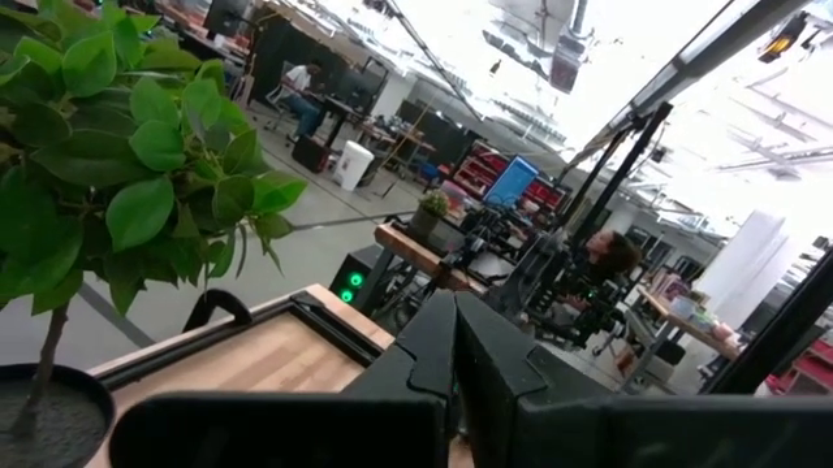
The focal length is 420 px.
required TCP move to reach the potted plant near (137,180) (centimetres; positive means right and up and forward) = -15.2, 1.1, 10.9
